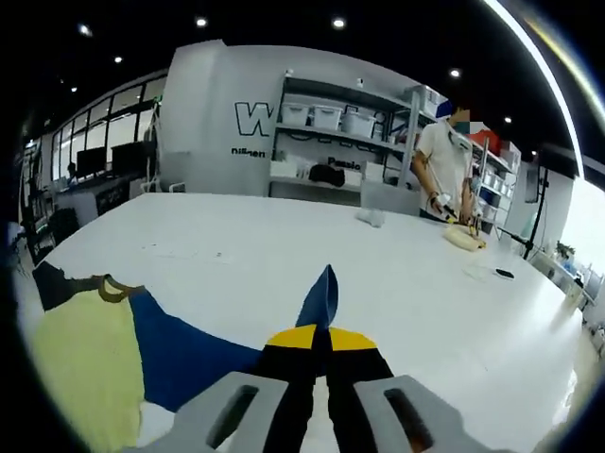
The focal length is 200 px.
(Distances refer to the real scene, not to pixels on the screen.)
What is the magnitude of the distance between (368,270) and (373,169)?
189.5 cm

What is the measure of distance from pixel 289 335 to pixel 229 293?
27.4 centimetres

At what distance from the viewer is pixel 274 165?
187.5 cm

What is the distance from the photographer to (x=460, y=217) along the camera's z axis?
3.701 feet

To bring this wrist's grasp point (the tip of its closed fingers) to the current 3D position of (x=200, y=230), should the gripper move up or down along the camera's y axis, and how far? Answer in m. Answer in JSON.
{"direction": "up", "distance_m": 0.073}

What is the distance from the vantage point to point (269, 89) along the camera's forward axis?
6.486 ft

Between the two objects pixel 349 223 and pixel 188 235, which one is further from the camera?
pixel 349 223

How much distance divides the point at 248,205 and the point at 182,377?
726 mm

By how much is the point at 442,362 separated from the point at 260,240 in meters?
0.507

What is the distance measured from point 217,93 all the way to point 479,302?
3017 mm

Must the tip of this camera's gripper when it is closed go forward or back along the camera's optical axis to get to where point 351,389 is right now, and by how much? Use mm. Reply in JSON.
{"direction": "back", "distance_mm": 76}

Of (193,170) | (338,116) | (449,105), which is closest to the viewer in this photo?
(193,170)

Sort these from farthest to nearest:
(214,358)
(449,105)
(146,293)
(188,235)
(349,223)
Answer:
(449,105) → (349,223) → (188,235) → (146,293) → (214,358)

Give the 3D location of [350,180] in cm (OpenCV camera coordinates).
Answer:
(39.8, -60.9, 208.7)

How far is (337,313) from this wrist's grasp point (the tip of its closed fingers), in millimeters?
213

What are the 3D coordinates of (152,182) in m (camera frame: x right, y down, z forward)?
(-1.938, -0.654, 1.766)

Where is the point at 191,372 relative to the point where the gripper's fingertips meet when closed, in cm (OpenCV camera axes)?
(-16.0, 11.0, 4.0)

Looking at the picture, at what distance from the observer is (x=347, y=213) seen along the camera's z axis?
2.960 feet

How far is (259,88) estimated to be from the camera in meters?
1.949

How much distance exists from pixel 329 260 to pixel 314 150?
2239 millimetres

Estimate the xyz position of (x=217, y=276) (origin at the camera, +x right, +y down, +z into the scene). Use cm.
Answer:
(-18.9, 8.0, 35.9)

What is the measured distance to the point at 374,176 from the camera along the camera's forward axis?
2108mm

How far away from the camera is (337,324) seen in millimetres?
302

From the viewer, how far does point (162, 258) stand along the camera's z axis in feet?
1.208

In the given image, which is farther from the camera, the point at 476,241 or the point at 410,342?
the point at 476,241

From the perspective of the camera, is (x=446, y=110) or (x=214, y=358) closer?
(x=214, y=358)

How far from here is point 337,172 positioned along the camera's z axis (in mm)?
1952
